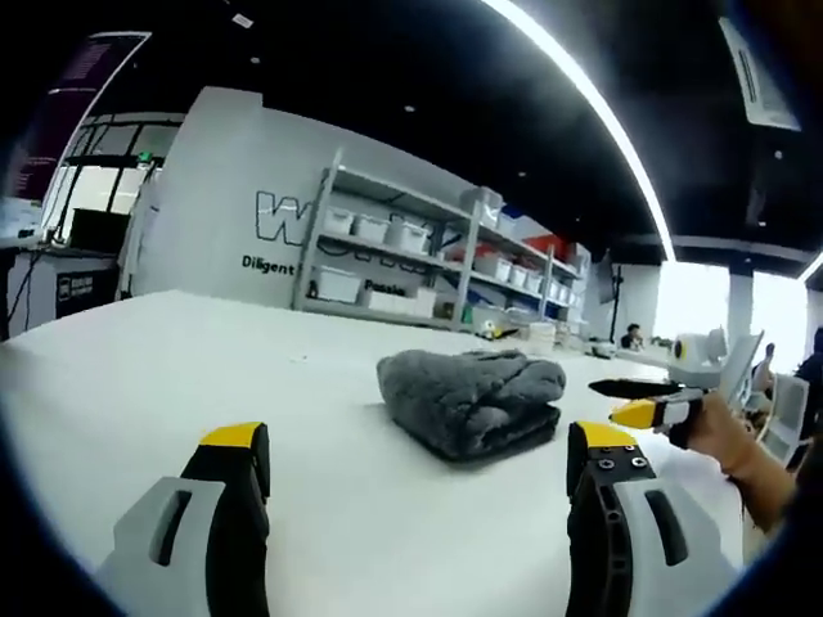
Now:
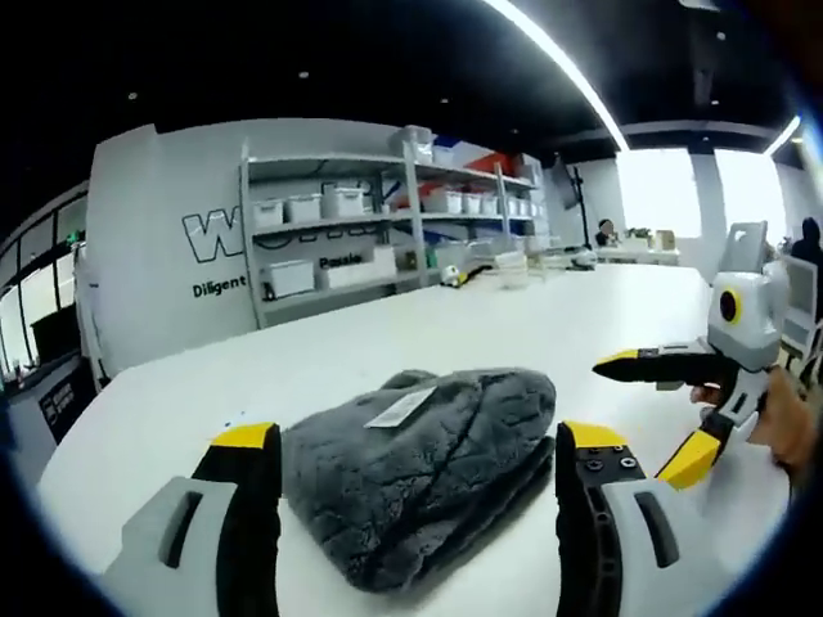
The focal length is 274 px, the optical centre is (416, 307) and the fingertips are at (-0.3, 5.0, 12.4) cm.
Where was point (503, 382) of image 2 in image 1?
[539, 362]
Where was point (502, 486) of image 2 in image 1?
[531, 415]
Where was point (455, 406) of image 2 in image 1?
[516, 359]
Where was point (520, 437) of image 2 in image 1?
[545, 387]
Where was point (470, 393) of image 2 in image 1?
[522, 358]
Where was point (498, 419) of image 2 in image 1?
[536, 373]
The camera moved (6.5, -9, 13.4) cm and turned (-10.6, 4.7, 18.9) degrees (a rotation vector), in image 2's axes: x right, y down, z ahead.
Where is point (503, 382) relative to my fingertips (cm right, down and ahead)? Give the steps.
Match in image 1: (539, 362)
Lens distortion: small
With the camera's turn undone = (539, 362) rotated by (10.6, -4.7, -18.9) degrees = (515, 273)
Shift in y = 273 - 382 = -109 px
Pixels from centre = 273 - 307 = -34 px
Depth = (focal length * move down - pixels from centre * move ahead) / shift = (274 * (-9) - (-34) * 13.4) / (-109) = (-2466 - (-455.6)) / (-109) = -2010.4 / (-109) = 18.4 cm
Right of the camera ≈ 6.2 cm
Down from the camera ≈ 5.4 cm
Offset = (right, down, depth) - fingertips = (6.2, 5.4, 18.4) - (-0.3, 5.0, 12.4) = (6.5, 0.4, 6.0) cm
Would closing now pinch that exact spot? no
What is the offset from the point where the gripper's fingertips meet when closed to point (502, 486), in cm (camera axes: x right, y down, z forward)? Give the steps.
Match in image 1: (531, 415)
Lens distortion: too large to triangulate
Estimated depth ≈ 14.0 cm
Right of the camera ≈ 5.4 cm
Down from the camera ≈ 11.4 cm
Offset = (right, down, depth) - fingertips = (5.4, 11.4, 14.0) - (-0.3, 5.0, 12.4) = (5.7, 6.4, 1.6) cm
Would closing now pinch that exact spot? no
